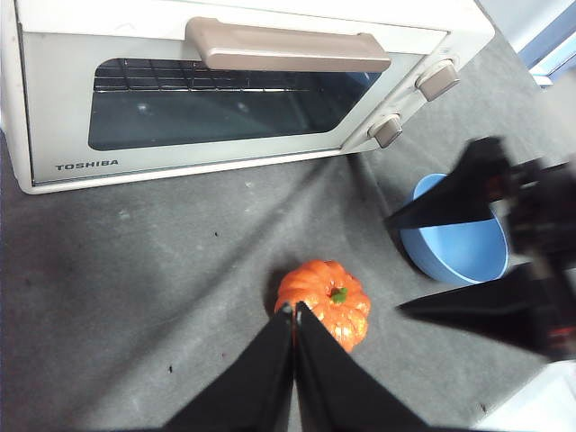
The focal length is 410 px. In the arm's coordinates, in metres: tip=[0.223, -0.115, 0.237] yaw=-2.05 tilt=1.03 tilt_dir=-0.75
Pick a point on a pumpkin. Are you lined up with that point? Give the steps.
Pumpkin: pixel (325, 301)
Spot straight below the gripper: (173, 416)
Offset right in the image: about 0.104 m
Offset up in the image: about 0.086 m
Image right, in the arm's axes = (cos(yaw), sin(yaw)) = (cos(-2.05), sin(-2.05)) = (-0.461, -0.887)
Image up, in the arm's axes = (-sin(yaw), cos(yaw)) = (0.887, -0.461)
Move = offset right * image right + offset up * image up = 0.104 * (-0.461, -0.887) + 0.086 * (0.887, -0.461) = (0.028, -0.132) m
Target = tip + move = (0.223, -0.115) + (0.028, -0.132) = (0.251, -0.247) m
Length of the move = sqrt(0.028^2 + (-0.132)^2) = 0.135 m
Lined up (within 0.02 m)? 0.135 >= 0.02, so no
